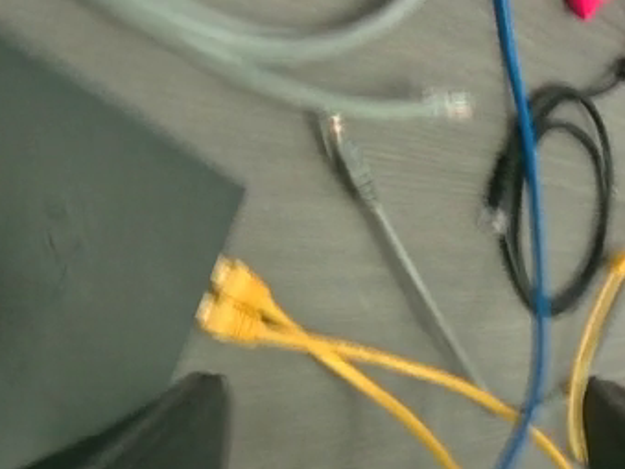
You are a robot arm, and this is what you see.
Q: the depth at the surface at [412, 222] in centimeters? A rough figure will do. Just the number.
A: 35
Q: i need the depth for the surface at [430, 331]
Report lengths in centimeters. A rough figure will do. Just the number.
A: 36
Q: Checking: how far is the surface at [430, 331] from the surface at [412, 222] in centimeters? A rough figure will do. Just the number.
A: 6
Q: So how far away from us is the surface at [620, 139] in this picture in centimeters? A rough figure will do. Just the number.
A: 50
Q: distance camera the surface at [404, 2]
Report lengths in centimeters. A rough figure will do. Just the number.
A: 31
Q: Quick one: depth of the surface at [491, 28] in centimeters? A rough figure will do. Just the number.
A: 38
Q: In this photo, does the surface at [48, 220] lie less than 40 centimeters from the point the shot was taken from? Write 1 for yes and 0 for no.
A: 1
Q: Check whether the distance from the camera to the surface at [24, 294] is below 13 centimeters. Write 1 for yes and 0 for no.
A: 0
